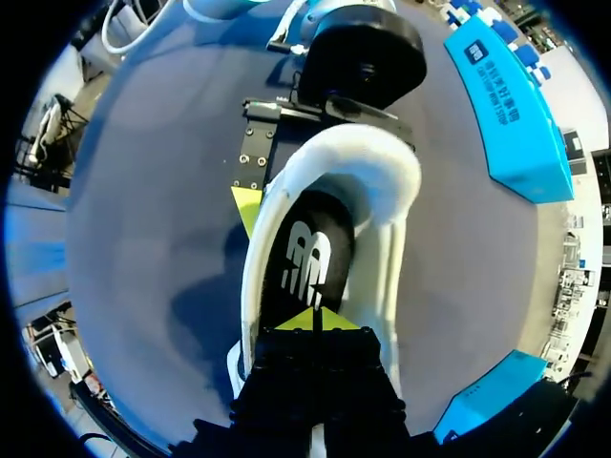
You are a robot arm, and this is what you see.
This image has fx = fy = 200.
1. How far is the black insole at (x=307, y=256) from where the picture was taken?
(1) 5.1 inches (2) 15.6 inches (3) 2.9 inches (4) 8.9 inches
1
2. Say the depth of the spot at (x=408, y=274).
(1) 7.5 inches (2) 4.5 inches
1
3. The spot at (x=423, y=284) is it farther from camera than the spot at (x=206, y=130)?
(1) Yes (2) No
1
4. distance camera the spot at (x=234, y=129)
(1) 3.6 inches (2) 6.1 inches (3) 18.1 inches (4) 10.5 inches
2
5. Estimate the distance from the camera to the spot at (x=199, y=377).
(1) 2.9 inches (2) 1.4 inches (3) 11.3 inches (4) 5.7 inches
4
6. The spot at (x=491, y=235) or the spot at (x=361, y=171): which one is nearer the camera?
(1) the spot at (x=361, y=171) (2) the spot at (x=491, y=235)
1
